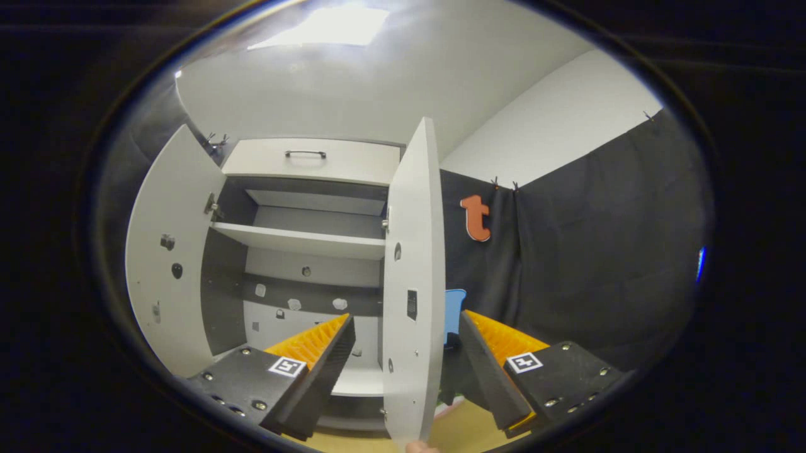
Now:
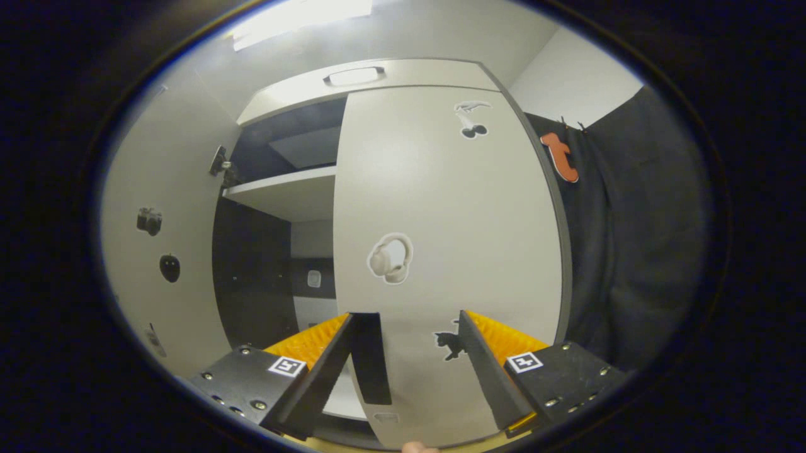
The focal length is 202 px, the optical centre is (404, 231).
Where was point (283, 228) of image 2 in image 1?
[243, 250]
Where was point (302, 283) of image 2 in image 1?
[251, 292]
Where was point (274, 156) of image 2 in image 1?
[245, 197]
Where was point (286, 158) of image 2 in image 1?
[253, 198]
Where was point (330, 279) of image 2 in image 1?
[273, 292]
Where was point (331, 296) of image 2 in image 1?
[272, 304]
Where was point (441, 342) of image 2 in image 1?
hidden
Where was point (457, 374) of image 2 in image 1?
hidden
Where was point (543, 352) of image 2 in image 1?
on the gripper
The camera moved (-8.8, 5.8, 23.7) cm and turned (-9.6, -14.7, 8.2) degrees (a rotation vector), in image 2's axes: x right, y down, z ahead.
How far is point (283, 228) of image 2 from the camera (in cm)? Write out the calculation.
In image 1: (243, 250)
Lens distortion: too large to triangulate
Depth by eye ≈ 51.6 cm
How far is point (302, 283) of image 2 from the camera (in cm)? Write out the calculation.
In image 1: (251, 292)
Lens distortion: too large to triangulate
Depth by eye ≈ 52.0 cm
